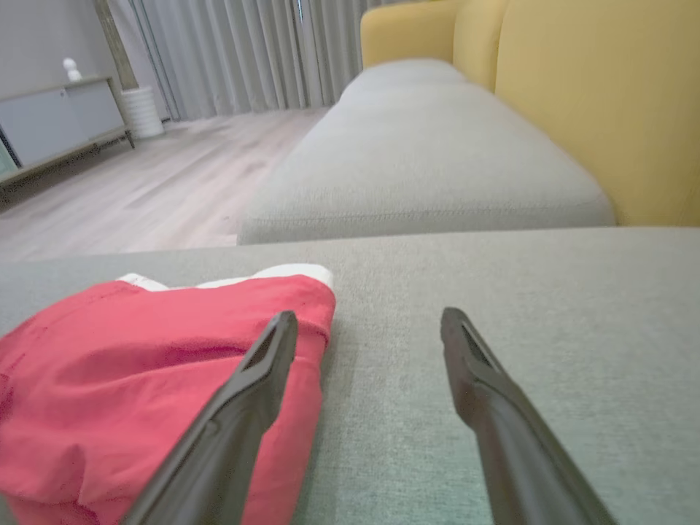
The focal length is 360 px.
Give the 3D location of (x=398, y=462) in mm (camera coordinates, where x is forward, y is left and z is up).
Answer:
(150, -21, -88)

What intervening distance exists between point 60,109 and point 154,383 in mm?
2736

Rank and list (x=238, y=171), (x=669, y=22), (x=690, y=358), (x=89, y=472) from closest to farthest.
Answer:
(x=89, y=472), (x=690, y=358), (x=669, y=22), (x=238, y=171)

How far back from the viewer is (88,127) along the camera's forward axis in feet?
7.70

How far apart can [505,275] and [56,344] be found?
27.8cm

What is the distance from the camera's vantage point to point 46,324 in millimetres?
194

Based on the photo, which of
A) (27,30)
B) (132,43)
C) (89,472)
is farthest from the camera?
(132,43)

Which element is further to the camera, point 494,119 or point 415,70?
point 415,70

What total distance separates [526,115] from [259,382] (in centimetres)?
107.5

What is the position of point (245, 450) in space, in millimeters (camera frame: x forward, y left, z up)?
(69, 21, -37)

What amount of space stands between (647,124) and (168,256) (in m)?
0.60

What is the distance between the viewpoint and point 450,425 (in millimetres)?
162

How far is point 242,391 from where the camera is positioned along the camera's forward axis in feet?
0.25

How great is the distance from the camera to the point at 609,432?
0.497 ft

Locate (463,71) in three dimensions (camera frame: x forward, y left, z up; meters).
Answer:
(1.829, -0.563, 0.948)

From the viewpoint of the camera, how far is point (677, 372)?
175 mm

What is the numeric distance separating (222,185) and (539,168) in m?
1.55

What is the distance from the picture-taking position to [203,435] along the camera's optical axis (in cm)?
6.6

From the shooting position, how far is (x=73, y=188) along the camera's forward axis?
80.95 inches

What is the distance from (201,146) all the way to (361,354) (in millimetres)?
2706

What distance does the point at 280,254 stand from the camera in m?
0.35

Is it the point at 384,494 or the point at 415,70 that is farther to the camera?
the point at 415,70

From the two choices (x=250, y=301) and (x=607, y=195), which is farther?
(x=607, y=195)
